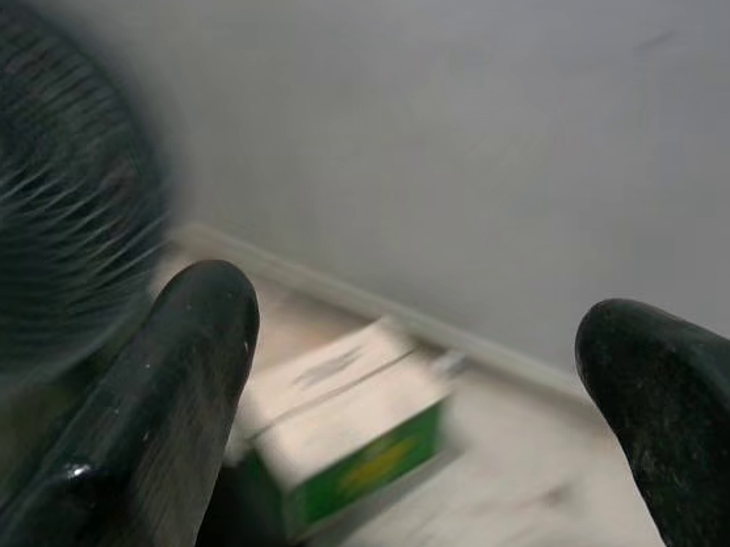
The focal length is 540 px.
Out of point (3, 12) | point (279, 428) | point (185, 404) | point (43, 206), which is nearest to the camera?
point (185, 404)

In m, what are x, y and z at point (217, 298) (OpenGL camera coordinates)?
(-0.024, -0.004, -0.088)

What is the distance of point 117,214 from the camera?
366 mm

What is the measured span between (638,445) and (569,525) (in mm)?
902

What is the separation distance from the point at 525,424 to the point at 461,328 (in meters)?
0.21

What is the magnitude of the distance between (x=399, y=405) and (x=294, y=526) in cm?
25.2

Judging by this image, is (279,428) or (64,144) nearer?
(64,144)

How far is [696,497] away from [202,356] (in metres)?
0.07

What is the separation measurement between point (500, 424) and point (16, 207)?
2.837ft

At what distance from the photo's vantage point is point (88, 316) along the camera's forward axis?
1.208ft

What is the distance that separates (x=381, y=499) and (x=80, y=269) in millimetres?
706

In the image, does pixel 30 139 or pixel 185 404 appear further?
pixel 30 139

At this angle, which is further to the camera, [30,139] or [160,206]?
[160,206]

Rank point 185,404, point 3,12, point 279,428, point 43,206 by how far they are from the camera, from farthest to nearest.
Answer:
point 279,428
point 43,206
point 3,12
point 185,404

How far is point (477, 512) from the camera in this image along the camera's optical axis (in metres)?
0.88

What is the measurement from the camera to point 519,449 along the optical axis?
94.8cm

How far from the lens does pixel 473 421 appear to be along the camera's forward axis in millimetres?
999

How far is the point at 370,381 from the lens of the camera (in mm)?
862

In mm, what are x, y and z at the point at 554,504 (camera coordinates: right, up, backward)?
(315, -384, -870)

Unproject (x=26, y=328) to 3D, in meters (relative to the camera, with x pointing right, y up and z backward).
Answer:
(-0.220, -0.036, -0.355)

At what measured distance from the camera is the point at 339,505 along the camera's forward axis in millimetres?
861

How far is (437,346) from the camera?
1108mm

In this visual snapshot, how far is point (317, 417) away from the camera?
818mm
